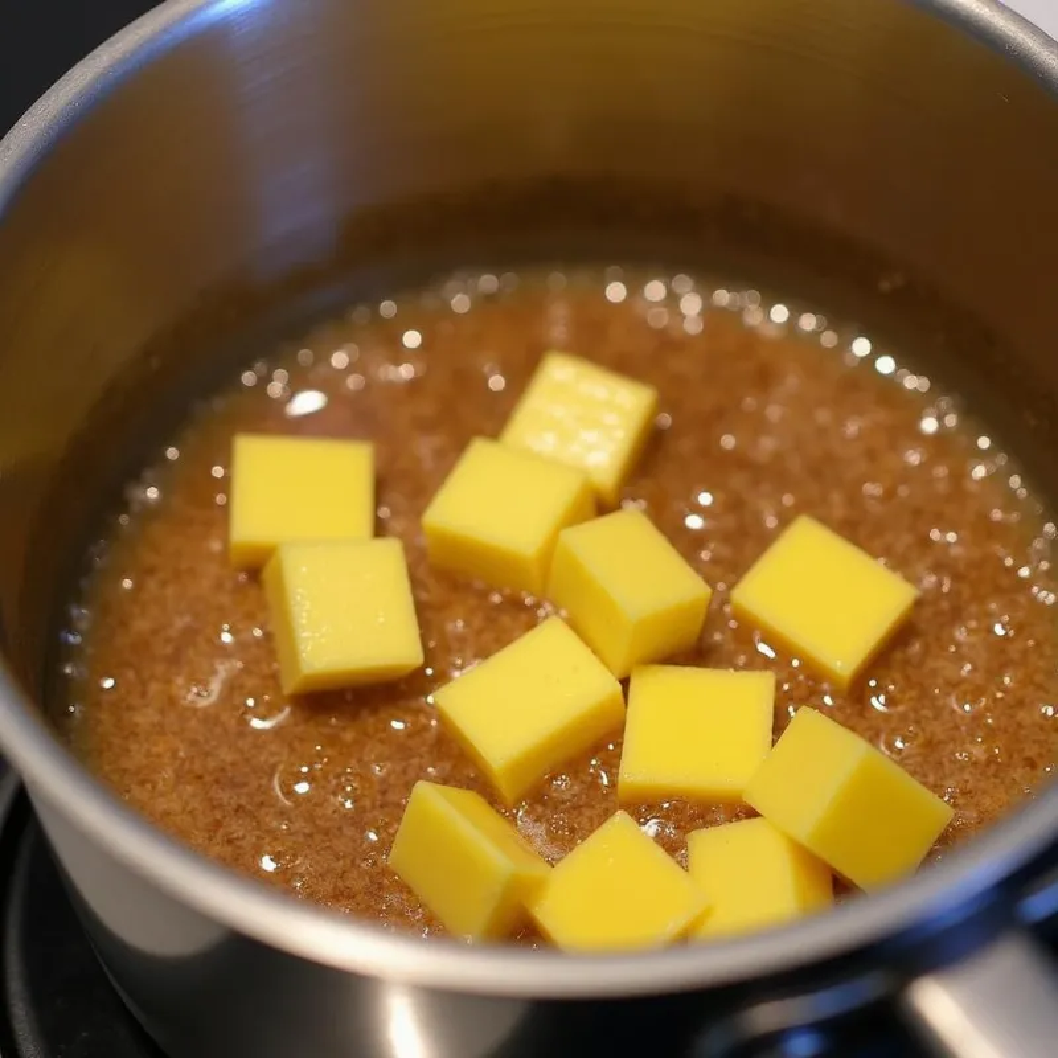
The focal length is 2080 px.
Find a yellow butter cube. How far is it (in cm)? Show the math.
Pixel: (847, 800)
Edge pixels: (770, 753), (923, 853)
Apparent span = √((923 - 770)² + (853 - 753)²) = 183 px
Actual span ≈ 2.5 cm
Distance = focal length × actual span / apparent span = 2080 × 2.5 / 183 = 28.4 cm
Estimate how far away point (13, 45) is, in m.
0.342
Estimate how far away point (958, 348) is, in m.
0.350
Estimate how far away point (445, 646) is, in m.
0.319
